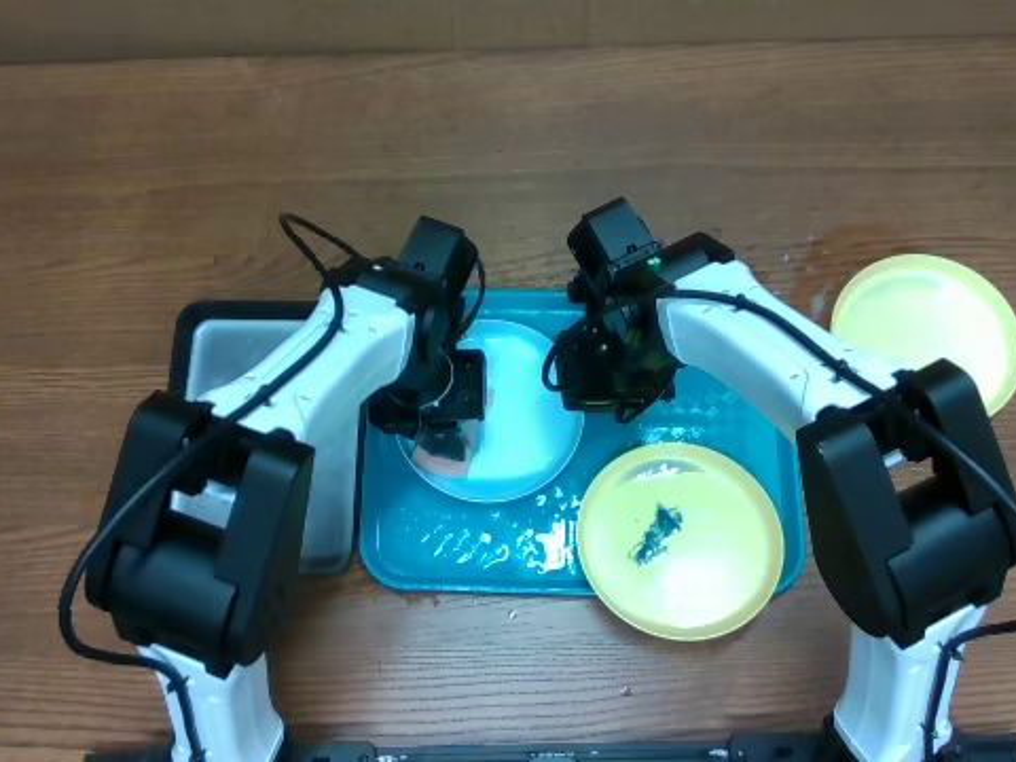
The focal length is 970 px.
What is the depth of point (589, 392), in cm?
82.1
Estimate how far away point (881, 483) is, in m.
0.485
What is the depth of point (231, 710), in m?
0.585
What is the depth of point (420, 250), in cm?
74.1
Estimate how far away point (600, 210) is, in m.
0.748
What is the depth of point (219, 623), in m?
0.484
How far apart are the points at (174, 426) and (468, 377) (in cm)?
37.2
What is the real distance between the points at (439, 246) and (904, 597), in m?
0.412
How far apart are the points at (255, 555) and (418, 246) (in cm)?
33.1
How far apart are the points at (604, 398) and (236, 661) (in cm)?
42.1
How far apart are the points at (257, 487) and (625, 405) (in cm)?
42.8
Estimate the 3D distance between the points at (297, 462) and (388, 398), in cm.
35.9
